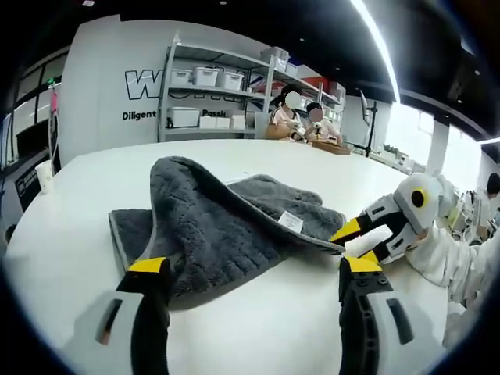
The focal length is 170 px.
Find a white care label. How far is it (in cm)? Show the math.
Position in the image: (291, 220)
Edges: (280, 215), (302, 228)
Size in the image = √((302 − 280)² + (228 − 215)²) = 26 px
Physical size ≈ 3.3 cm
Depth = focal length × physical size / size in the image = 170 × 3.3 / 26 = 21.6 cm
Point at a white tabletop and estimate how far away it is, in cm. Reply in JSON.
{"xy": [258, 328], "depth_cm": 10.8}
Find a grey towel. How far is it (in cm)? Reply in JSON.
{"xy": [227, 231], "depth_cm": 18.5}
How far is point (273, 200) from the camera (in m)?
0.260
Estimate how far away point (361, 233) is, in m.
0.178
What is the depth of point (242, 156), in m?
0.645
